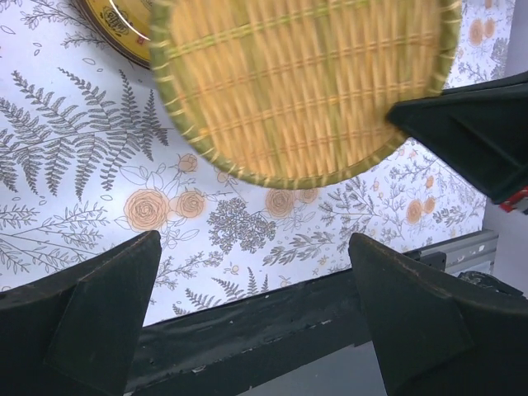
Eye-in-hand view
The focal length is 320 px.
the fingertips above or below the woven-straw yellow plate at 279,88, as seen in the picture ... below
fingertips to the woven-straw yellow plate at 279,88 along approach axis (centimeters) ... 10.4
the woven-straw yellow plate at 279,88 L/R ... right
